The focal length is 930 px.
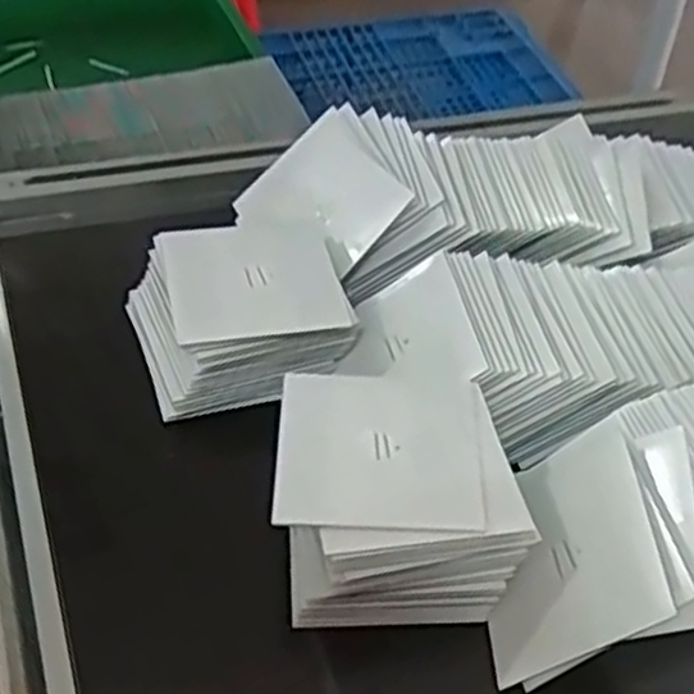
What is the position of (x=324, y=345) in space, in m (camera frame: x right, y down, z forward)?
(-0.012, 0.000, 0.502)

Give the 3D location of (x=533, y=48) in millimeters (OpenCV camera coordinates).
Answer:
(259, -409, 1343)

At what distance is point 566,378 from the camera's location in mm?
465

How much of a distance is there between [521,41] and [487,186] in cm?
82.7

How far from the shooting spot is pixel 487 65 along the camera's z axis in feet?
4.336

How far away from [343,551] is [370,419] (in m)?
0.070

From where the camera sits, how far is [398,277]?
0.555 meters

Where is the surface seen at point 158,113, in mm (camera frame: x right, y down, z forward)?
(-184, -225, 954)

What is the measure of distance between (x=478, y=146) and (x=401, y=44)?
765 millimetres

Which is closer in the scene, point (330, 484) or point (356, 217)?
point (330, 484)

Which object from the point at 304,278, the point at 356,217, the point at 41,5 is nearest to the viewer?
the point at 304,278

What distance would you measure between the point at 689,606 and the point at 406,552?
117 millimetres

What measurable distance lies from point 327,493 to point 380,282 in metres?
0.192

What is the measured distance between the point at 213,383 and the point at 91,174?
0.225 metres

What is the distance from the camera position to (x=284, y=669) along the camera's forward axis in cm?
47.8

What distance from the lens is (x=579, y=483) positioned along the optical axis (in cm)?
41.7

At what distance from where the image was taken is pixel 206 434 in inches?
19.55

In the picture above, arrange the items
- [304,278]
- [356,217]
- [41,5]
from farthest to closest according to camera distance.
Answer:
[41,5] → [356,217] → [304,278]

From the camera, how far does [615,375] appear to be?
1.534 feet

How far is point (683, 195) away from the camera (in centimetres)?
59.9

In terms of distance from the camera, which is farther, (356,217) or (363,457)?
(356,217)

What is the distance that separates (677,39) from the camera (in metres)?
1.325

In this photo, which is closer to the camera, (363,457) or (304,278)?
(363,457)
